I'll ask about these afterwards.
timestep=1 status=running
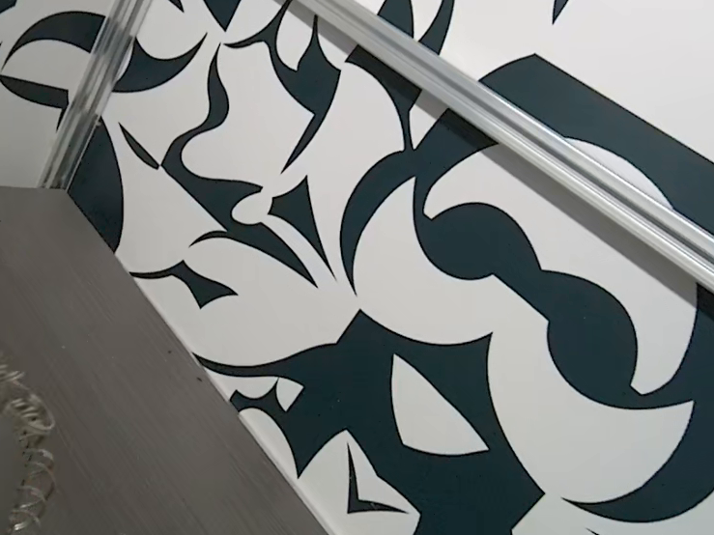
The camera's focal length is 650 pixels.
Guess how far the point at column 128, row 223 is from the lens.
85.5 cm

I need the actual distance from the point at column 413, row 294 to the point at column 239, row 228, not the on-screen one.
23.0 cm

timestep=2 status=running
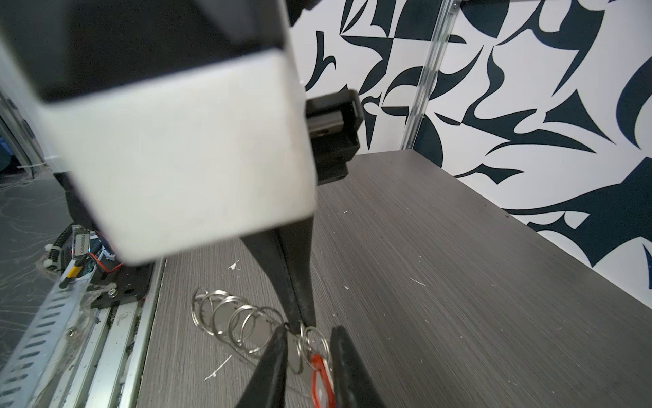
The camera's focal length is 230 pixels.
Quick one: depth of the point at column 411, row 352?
27.8 cm

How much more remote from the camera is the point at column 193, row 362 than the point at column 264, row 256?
15.1 cm

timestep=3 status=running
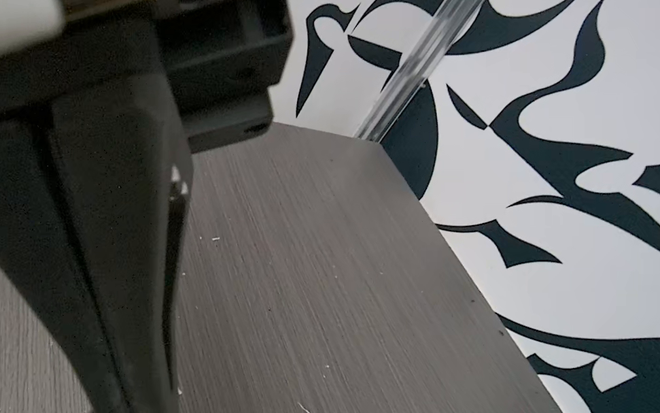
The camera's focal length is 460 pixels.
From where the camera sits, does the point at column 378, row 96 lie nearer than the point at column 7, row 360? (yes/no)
no

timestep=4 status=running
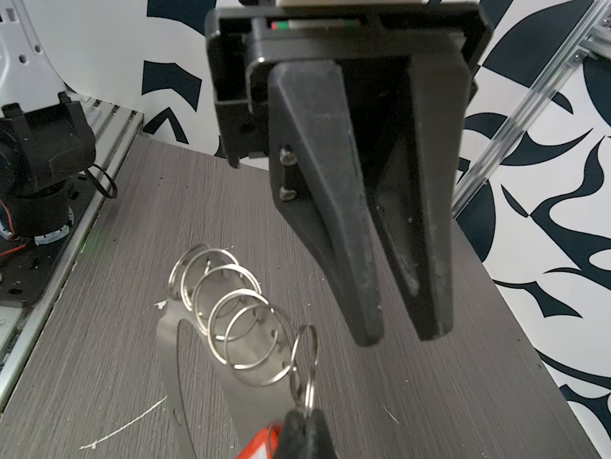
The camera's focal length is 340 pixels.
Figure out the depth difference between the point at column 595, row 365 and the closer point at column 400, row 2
41.0 cm

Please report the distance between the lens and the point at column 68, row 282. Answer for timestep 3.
7.7 cm

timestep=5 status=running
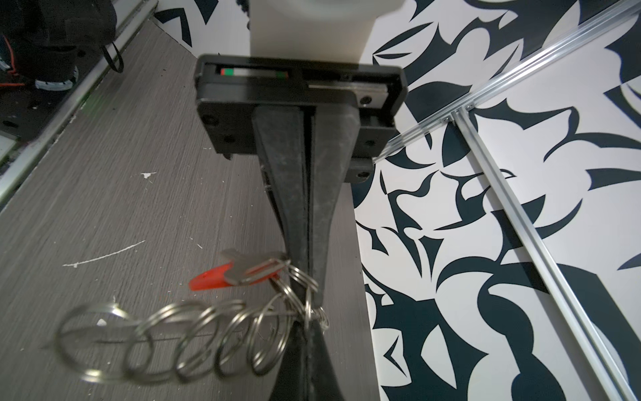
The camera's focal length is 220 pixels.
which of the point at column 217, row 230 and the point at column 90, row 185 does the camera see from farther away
the point at column 217, row 230

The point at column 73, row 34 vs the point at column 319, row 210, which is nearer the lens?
the point at column 319, row 210

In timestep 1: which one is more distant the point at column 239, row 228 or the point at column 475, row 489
the point at column 239, row 228

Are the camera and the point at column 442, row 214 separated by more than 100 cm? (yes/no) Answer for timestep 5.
no

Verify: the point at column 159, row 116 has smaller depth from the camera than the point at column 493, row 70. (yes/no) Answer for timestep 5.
yes

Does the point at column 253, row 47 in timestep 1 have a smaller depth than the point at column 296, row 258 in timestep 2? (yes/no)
no

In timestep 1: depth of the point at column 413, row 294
67.2 cm

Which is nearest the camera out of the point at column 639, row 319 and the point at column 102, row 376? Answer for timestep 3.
the point at column 102, row 376

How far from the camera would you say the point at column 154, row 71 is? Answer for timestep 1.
83.0 cm

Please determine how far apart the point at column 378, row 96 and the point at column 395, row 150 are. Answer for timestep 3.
9.1 cm

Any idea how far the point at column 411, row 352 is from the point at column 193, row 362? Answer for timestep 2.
25.5 cm

